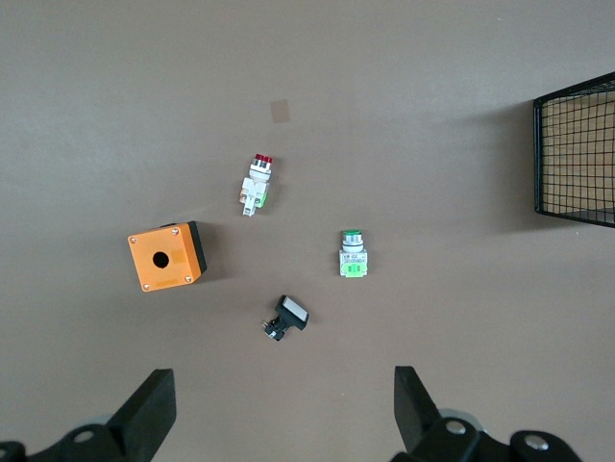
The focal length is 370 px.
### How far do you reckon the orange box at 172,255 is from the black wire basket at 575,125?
Around 55.8 centimetres.

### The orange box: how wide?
Around 8.9 centimetres.

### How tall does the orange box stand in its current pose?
Around 6.5 centimetres.

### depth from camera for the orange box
Around 48.1 centimetres.

